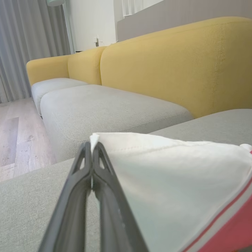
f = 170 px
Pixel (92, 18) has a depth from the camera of 212.6 cm.
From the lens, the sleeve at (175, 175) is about 12.2 cm away.
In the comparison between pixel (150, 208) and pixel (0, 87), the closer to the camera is pixel (150, 208).
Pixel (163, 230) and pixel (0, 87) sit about 359.9 cm from each other.
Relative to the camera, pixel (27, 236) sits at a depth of 18.8 cm.
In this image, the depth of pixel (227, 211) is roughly 13.8 cm.
